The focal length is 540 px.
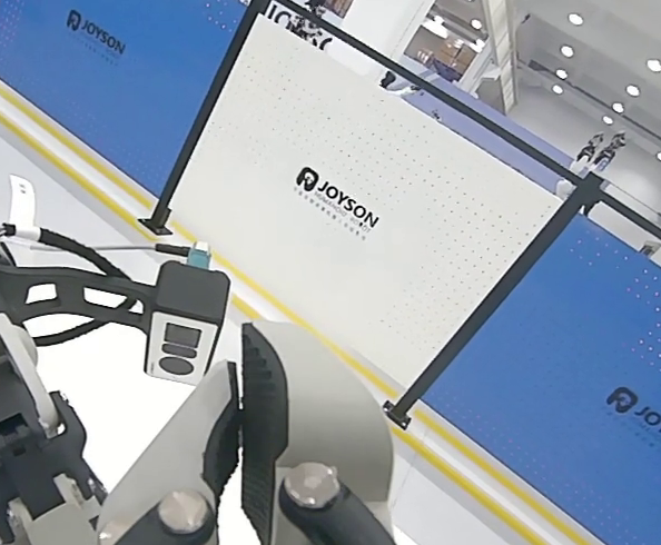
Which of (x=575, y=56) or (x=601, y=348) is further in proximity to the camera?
(x=575, y=56)

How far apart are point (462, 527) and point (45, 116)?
168.2 centimetres

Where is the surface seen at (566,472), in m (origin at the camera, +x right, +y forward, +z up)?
(0.591, 1.411, -0.497)

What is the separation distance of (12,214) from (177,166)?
129.0 centimetres

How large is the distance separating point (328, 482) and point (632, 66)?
5561mm

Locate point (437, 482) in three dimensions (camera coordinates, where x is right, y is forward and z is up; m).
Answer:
(0.287, 1.488, -0.561)

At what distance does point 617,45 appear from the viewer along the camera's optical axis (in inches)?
182.76

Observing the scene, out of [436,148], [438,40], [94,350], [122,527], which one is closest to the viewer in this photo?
[122,527]

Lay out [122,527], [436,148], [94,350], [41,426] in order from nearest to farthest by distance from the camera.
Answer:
[122,527], [41,426], [94,350], [436,148]

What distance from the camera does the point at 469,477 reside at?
4.822 ft

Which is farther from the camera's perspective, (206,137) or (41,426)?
(206,137)

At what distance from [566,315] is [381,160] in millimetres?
572

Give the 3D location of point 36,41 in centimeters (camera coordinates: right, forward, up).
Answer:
(-85.0, 152.4, 67.5)

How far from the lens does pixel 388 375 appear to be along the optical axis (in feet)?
4.676

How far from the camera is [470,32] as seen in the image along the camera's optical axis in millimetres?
4725

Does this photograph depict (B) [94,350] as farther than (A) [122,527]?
Yes

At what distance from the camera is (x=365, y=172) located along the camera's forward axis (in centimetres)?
135.8

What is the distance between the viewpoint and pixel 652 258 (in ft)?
4.397

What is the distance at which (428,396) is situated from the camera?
144.0 centimetres

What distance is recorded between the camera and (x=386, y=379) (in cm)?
143.0

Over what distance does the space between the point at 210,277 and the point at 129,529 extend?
0.179 metres

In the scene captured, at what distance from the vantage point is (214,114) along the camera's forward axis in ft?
4.630

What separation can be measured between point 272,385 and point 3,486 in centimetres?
12.9
